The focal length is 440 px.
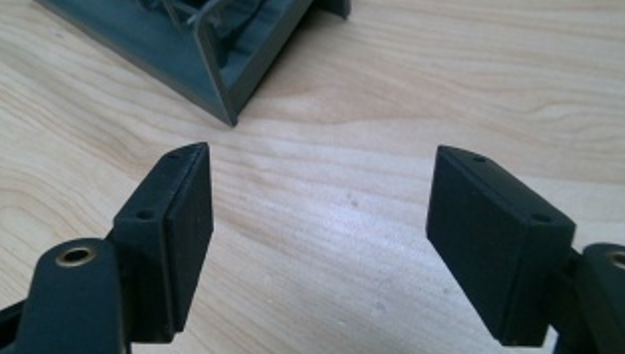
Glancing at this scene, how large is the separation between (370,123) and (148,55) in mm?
121

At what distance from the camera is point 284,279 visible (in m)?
0.163

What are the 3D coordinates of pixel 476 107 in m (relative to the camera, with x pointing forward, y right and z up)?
(0.194, 0.071, 0.031)

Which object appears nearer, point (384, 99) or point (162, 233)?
point (162, 233)

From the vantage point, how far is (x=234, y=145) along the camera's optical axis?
201mm

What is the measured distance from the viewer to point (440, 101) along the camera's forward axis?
198 mm

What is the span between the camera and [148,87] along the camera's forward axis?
233 millimetres

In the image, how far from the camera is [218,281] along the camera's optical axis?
16.6cm

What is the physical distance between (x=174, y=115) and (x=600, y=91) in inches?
7.65

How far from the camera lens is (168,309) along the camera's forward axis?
74mm

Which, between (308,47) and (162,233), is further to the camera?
(308,47)

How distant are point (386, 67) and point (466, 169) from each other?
5.19 inches

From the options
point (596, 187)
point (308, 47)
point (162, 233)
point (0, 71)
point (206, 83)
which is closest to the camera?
point (162, 233)

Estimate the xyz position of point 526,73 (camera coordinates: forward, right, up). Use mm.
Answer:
(200, 96, 47)

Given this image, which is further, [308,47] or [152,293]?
[308,47]

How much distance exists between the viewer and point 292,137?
0.199 meters

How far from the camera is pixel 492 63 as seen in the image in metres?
0.206

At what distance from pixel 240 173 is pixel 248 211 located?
0.020 m

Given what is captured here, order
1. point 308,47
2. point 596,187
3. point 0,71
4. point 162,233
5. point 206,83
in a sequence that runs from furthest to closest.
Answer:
point 0,71 → point 308,47 → point 206,83 → point 596,187 → point 162,233

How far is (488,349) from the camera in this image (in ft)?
0.467

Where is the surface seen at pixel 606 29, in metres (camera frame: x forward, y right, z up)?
(0.207, 0.136, 0.069)

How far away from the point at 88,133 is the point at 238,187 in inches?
3.74
